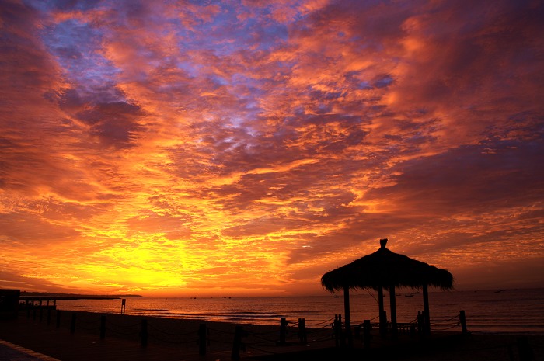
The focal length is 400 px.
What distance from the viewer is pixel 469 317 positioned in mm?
56156

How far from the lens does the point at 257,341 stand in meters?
25.3

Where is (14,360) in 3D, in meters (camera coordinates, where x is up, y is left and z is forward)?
(-4.72, 6.74, 10.48)

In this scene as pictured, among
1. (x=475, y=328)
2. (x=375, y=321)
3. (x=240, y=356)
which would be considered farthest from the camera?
(x=375, y=321)

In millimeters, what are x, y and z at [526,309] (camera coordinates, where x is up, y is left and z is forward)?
(-21064, -41557, 65438)

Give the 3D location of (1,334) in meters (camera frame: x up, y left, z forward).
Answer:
(-7.07, 12.35, 18.33)

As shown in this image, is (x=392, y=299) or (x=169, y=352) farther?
(x=392, y=299)

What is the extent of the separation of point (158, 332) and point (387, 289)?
25760 millimetres

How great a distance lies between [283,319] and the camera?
610 inches

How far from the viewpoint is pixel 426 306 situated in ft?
59.1

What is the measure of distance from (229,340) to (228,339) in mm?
851

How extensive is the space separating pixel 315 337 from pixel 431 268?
41.5ft

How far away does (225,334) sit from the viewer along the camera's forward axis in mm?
33094

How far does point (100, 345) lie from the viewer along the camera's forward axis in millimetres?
14680

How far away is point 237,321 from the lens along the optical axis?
56.8 metres

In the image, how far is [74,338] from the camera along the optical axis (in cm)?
1716

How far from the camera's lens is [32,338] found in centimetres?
1675

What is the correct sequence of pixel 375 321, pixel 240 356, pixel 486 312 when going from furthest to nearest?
pixel 486 312, pixel 375 321, pixel 240 356

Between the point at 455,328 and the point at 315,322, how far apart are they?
18.7m

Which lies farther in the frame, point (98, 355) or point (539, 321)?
point (539, 321)

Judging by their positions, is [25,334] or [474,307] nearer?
[25,334]

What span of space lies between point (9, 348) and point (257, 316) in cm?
5962

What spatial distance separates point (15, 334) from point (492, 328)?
38708 millimetres
